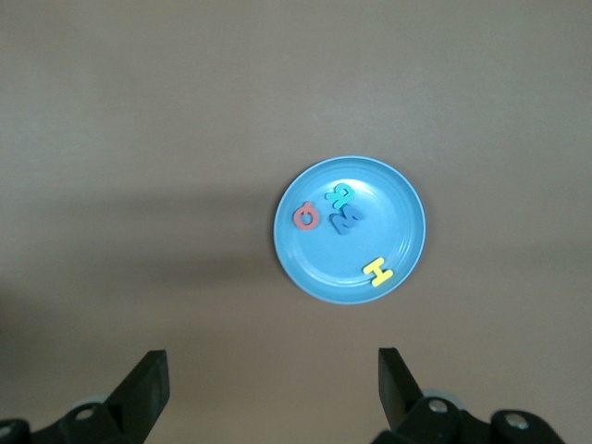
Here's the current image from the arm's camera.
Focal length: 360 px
The width of the blue plate near x=350, y=222 is 19.6 cm.
The camera is separated from the blue plate near x=350, y=222 by 47.7 cm.
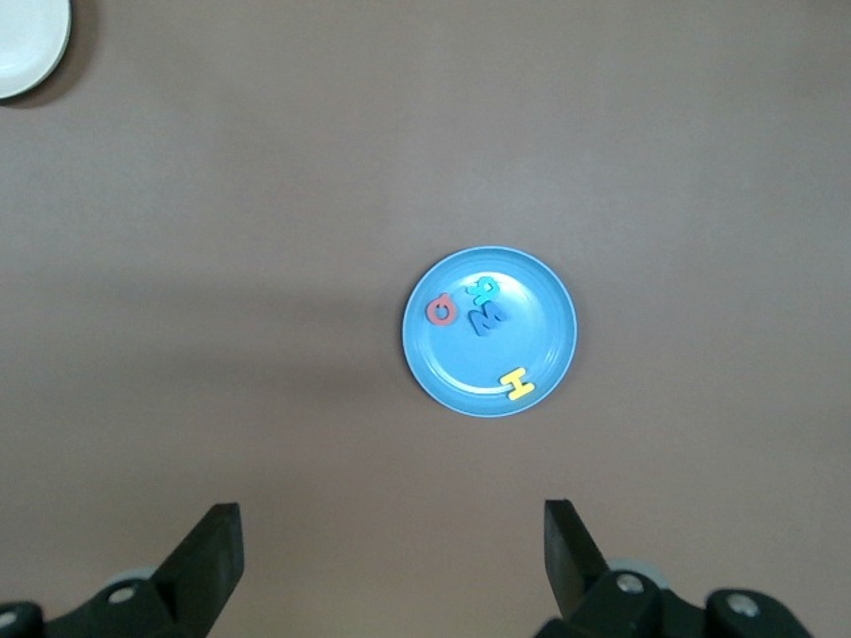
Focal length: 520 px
The camera is separated from the blue plate near x=488, y=324 by 59.7 cm.
